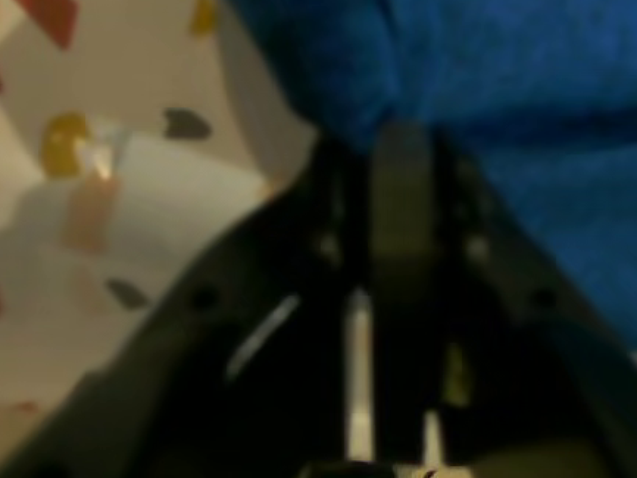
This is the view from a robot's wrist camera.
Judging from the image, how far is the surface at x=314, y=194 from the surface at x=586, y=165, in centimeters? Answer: 9.1
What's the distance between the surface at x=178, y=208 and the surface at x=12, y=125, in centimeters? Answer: 3.4
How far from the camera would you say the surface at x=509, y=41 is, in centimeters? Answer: 16.1
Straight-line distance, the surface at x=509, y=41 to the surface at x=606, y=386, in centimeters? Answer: 10.5
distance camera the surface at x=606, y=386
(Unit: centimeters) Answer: 7.1
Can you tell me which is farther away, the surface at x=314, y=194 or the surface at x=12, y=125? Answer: surface at x=12, y=125
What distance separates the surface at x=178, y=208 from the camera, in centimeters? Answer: 16.3
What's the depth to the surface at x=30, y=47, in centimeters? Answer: 15.2
